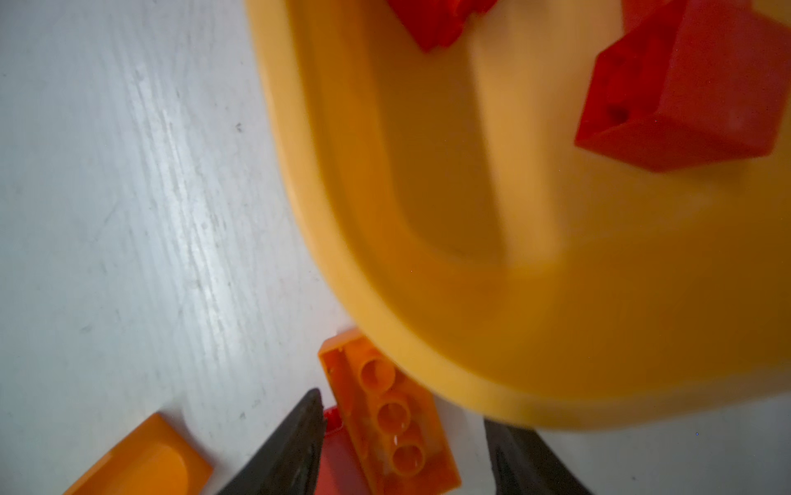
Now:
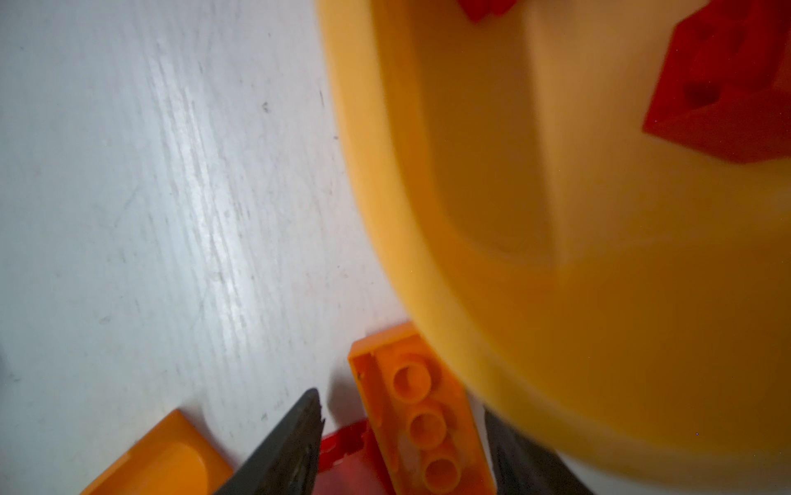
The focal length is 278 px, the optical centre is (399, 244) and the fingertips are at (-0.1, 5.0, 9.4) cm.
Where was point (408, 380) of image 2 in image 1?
[375, 373]
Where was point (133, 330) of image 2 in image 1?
[114, 338]
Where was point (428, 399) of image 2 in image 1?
[393, 389]
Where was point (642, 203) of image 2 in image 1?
[578, 207]
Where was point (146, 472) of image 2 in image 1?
[127, 472]
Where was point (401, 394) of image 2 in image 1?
[368, 386]
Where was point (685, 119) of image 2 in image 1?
[605, 134]
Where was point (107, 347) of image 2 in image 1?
[88, 355]
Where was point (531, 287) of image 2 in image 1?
[483, 285]
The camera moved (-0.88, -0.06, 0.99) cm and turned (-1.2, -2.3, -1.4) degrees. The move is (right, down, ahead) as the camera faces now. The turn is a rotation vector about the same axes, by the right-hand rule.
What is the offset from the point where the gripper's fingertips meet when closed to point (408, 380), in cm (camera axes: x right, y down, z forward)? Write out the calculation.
In image 1: (375, 373)
Lens distortion: small
With the camera's turn undone = (375, 373) rotated by (1.2, 2.3, 1.4) degrees = (383, 365)
Disparity in x = 383 − 408 = -25 px
Pixels from centre = 383 − 399 = -16 px
Depth = (focal length × move right − pixels from centre × move ahead) ÷ disparity = (278 × (-0.88) − (-16) × 0.99) ÷ (-25) = (-244.64 − (-15.84)) ÷ (-25) = -228.8 ÷ (-25) = 9.2 cm
Right of the camera ≈ 0.3 cm
Down from the camera ≈ 4.2 cm
Offset = (right, down, depth) − fingertips = (0.3, 4.2, 9.2) − (-0.1, 5.0, 9.4) = (0.4, -0.8, -0.2) cm
Between the fingers? yes
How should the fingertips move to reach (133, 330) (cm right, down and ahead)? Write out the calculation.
In image 1: (114, 338)
Lens distortion: small
With the camera's turn undone = (114, 338) rotated by (1.2, 2.3, 1.4) degrees = (136, 322)
Disparity in y = 322 − 330 = -8 px, too small to triangulate
Depth ≈ 9.8 cm
Right of the camera ≈ -9.5 cm
Down from the camera ≈ 2.8 cm
Offset = (right, down, depth) − fingertips = (-9.5, 2.8, 9.8) − (-0.1, 5.0, 9.4) = (-9.4, -2.2, 0.4) cm
Between the fingers? no
